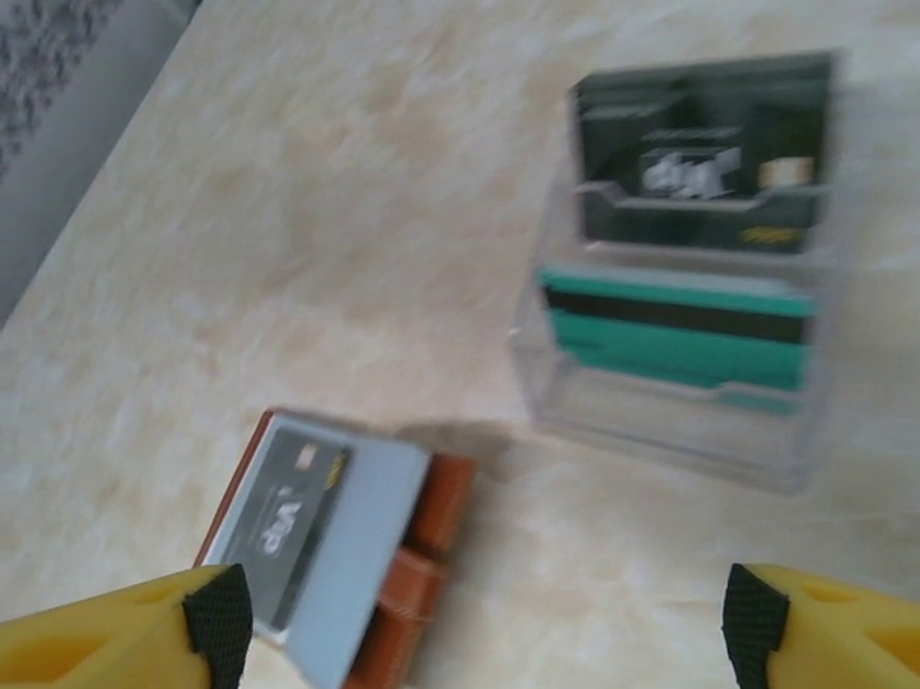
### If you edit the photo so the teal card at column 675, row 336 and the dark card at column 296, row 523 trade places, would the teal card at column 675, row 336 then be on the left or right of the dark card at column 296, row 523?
Left.

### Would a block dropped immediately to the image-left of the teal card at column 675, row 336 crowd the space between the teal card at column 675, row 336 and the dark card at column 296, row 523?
Yes.

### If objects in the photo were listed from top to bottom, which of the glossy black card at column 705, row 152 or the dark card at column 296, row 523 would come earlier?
The glossy black card.

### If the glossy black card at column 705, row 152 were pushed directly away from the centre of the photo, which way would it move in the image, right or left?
Right.

